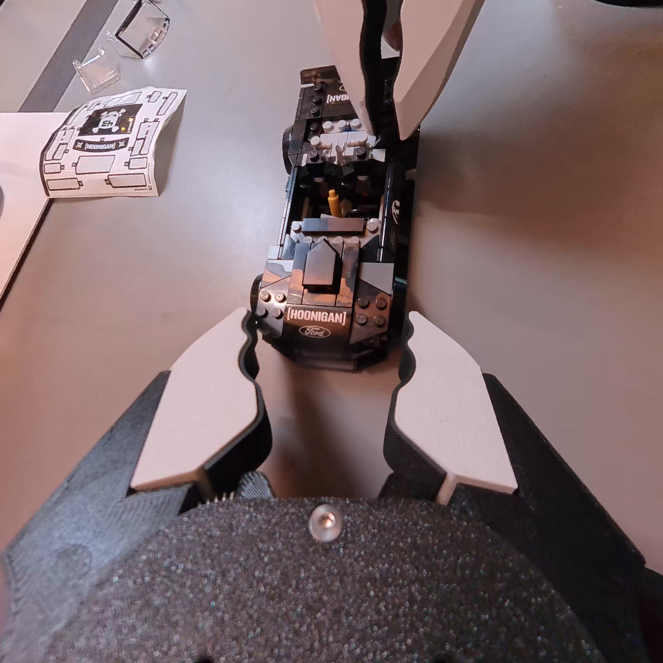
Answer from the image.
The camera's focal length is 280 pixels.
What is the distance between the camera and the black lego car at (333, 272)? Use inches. Roughly 4.9 inches.
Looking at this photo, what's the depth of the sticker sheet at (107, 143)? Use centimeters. Estimated at 21.5 centimeters.
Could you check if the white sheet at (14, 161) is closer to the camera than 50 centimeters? Yes
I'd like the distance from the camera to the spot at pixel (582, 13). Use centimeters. Estimated at 17.1 centimeters.
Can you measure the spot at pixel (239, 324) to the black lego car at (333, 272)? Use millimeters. Around 46 millimeters, point to point.
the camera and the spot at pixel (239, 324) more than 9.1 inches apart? No
